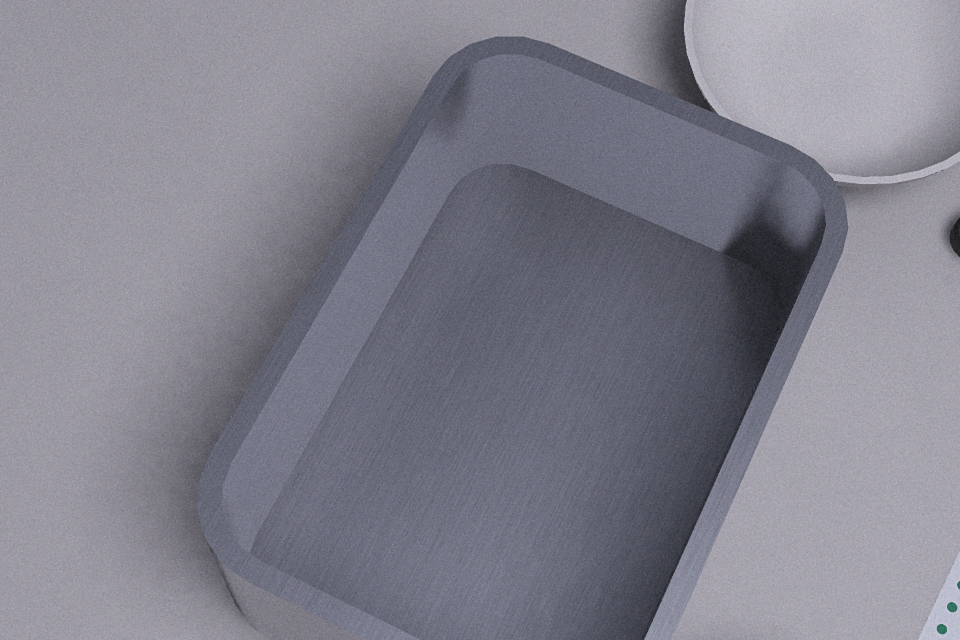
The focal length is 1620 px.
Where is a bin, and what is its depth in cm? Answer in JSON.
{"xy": [524, 365], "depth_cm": 58.7}
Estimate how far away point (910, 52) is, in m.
0.645
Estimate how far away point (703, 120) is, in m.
0.543
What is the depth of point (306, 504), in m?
0.564
